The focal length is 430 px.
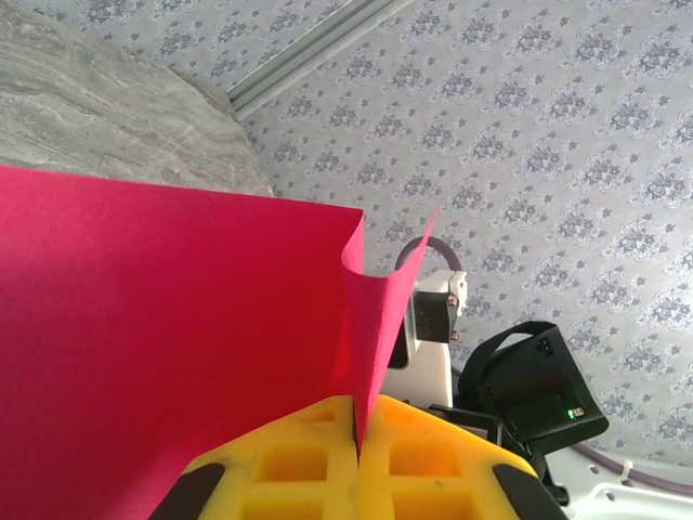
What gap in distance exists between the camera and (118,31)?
53.8 centimetres

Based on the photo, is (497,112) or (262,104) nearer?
(497,112)

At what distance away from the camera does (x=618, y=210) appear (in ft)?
1.92

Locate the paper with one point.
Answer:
(161, 325)

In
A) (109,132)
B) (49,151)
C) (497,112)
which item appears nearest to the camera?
(49,151)

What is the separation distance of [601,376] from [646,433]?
0.297ft

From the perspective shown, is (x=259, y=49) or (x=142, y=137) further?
(x=259, y=49)

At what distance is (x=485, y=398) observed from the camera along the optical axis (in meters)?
0.25

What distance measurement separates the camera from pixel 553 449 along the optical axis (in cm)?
26.4

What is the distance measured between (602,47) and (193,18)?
0.57 m

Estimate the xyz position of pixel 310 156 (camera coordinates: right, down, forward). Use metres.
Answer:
(-0.077, -0.194, 0.793)

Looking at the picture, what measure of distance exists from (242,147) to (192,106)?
0.11 metres

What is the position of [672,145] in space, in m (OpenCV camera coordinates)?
(0.425, -0.152, 0.555)

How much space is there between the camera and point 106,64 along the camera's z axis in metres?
0.51

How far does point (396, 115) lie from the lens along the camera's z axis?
732 mm

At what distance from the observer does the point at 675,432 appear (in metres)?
0.56

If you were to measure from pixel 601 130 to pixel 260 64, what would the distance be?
1.856 ft

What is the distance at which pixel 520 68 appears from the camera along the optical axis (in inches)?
25.96
